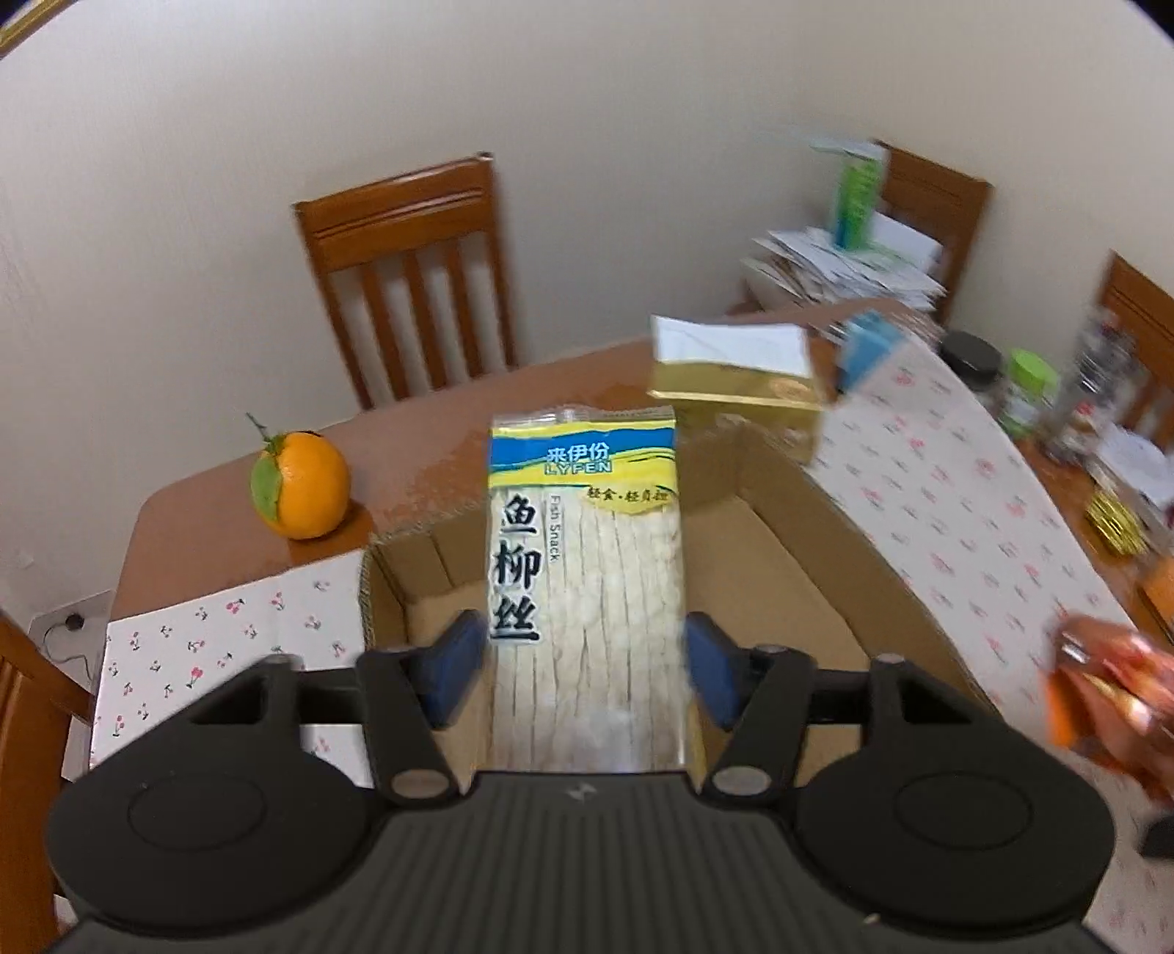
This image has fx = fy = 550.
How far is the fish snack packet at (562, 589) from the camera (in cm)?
15.8
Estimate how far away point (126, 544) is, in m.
1.130
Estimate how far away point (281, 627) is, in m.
0.329
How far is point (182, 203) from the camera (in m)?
0.728
